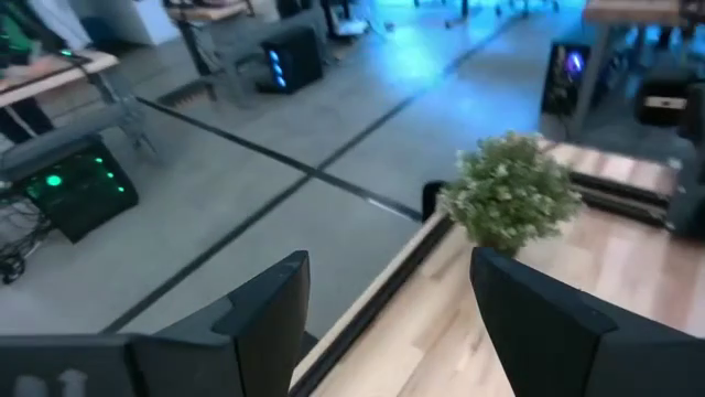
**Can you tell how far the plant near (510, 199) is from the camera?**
It's roughly 19.1 inches from the lens.

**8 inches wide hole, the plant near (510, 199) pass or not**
yes

